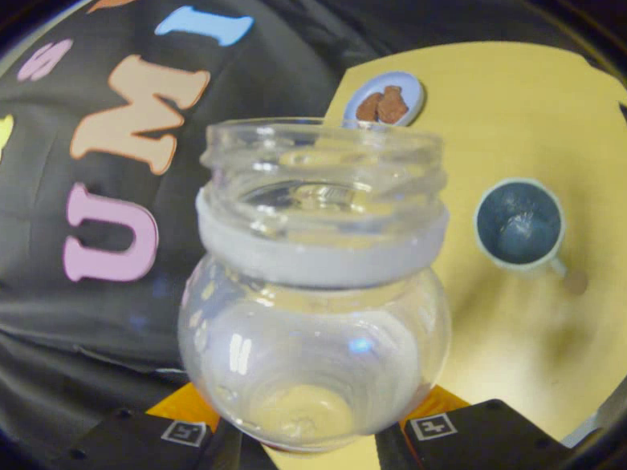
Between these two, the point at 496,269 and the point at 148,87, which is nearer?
the point at 496,269

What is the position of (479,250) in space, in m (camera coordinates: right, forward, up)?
(0.201, 0.273, -0.017)

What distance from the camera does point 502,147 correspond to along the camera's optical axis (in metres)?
0.265

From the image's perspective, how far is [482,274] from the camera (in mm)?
261

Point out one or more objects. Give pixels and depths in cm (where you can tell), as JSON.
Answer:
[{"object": "coaster", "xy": [383, 99], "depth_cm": 43.7}, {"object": "clear glass bottle", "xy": [313, 296]}, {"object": "cup", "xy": [520, 224]}, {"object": "yellow desk", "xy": [559, 119]}]

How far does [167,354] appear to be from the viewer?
73.3 centimetres

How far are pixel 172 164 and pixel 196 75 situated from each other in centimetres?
30.5

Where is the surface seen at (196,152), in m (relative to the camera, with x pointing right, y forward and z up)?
(-0.310, 0.628, 0.260)

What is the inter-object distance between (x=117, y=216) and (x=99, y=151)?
222 mm

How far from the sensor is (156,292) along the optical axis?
2.240ft

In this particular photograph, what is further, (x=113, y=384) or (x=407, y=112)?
(x=113, y=384)

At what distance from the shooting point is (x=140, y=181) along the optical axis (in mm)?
581

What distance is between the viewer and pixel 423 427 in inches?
2.24

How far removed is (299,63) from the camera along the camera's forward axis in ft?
2.098

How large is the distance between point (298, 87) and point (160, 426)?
33.42 inches

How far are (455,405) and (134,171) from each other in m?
0.776

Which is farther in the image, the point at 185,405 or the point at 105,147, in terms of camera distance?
the point at 105,147

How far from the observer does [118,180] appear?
0.549 m
